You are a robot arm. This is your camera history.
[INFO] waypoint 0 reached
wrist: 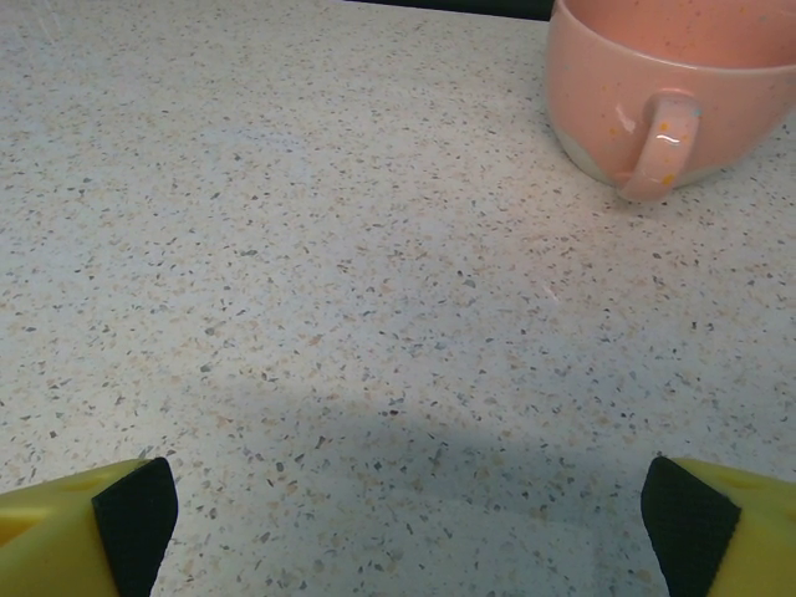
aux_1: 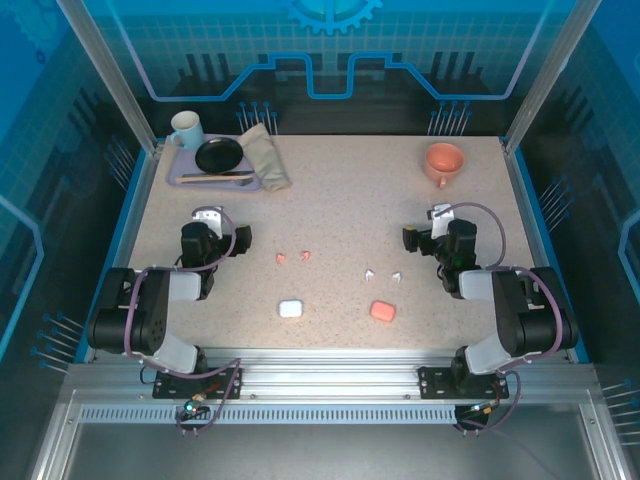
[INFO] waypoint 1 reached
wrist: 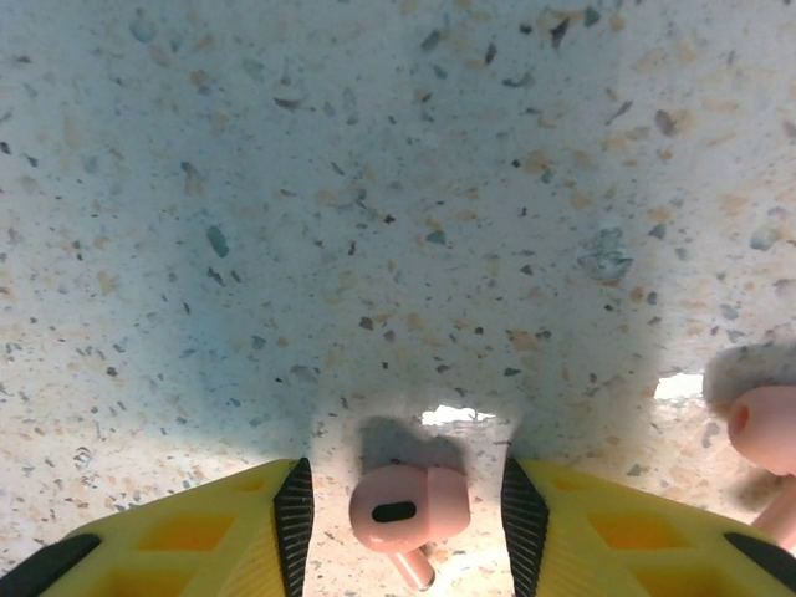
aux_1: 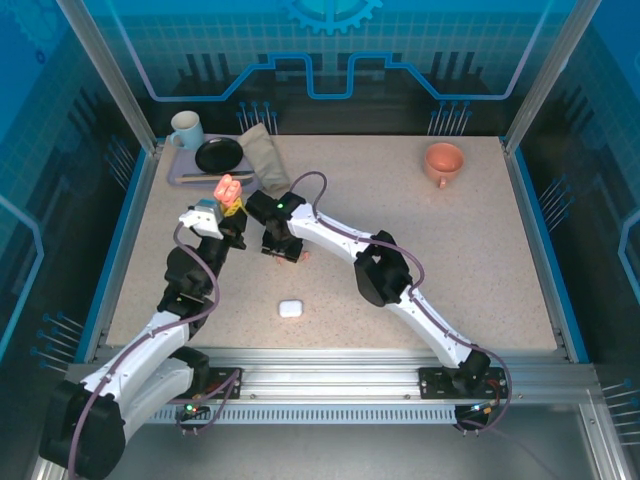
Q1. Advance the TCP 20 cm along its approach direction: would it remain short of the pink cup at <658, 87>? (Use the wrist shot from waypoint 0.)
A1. no

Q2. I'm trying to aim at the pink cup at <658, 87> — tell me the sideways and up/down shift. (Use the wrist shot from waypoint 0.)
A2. Move the gripper 9.7 cm to the right and 6.5 cm up.

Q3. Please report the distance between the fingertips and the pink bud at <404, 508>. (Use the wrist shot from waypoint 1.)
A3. I'd put it at 0.9 cm.

